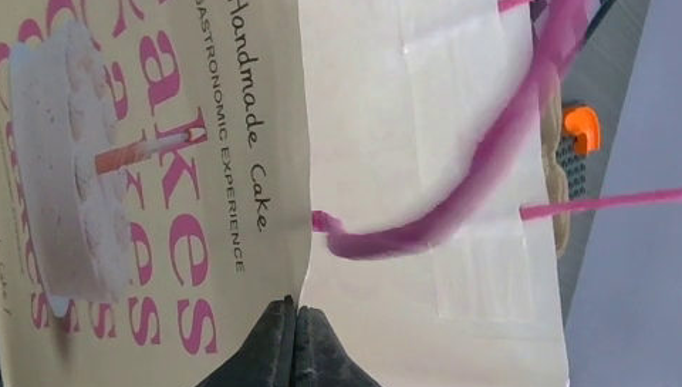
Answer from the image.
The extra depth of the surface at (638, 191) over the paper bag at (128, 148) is 0.722 m.
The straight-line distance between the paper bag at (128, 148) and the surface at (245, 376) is 0.122 m.
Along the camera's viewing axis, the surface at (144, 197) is 0.189 m out.
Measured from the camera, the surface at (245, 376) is 0.091 m away.
